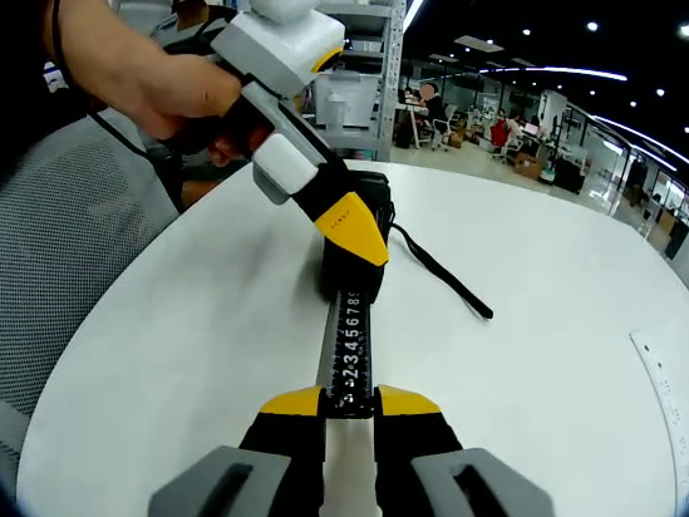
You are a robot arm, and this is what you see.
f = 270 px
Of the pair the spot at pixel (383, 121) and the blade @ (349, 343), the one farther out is the spot at pixel (383, 121).
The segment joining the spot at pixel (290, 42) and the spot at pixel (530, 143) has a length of 562.8 cm.
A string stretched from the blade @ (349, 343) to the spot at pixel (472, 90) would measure 681.2 cm.
